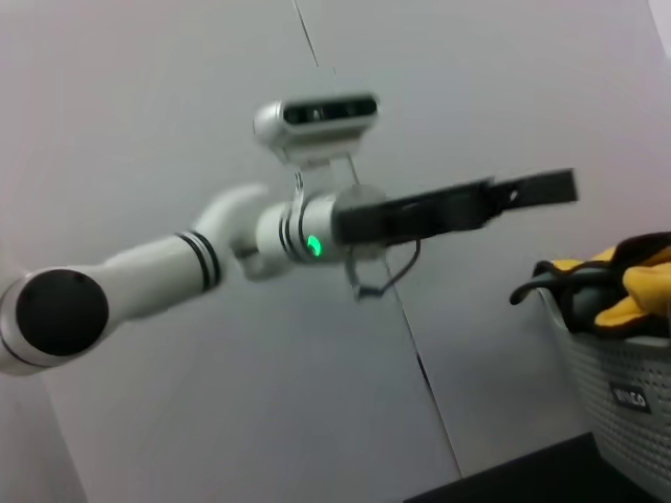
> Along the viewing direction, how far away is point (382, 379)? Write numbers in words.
Seventy-seven centimetres.
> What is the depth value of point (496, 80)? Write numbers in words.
Seventy-five centimetres.
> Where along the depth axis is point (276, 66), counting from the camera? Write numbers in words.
Seventy-one centimetres.
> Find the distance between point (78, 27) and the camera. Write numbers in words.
Seventy centimetres.
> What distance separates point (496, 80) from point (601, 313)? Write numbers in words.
Thirty-five centimetres.
